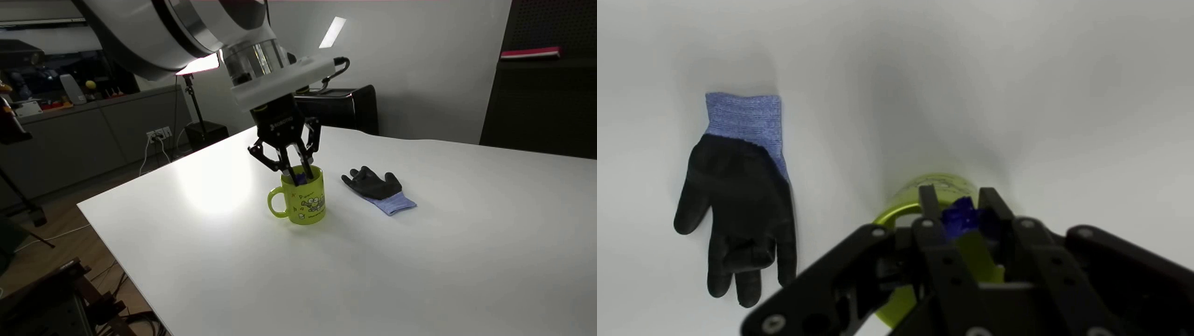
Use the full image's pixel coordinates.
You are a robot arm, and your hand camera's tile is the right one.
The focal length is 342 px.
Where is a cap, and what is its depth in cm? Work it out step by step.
Pixel: (961, 216)
Endpoints: (956, 200), (969, 230)
Apparent span = sqrt((969 - 956)**2 + (230 - 200)**2) = 33 px
Real span ~ 1.7 cm
Distance = focal length * real span / apparent span = 342 * 1.7 / 33 = 17.6 cm
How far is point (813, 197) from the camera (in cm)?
30.6
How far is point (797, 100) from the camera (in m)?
0.29
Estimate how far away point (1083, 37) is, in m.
0.25
